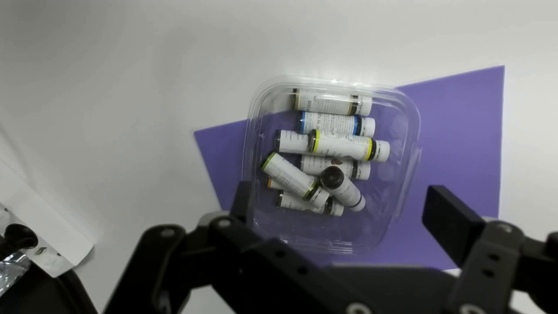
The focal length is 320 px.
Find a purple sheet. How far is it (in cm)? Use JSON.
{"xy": [458, 99], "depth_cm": 32.9}
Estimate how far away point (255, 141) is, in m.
0.361
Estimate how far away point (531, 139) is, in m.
0.343
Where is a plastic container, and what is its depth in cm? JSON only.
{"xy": [349, 233], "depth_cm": 41.1}
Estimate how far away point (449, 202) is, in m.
0.138
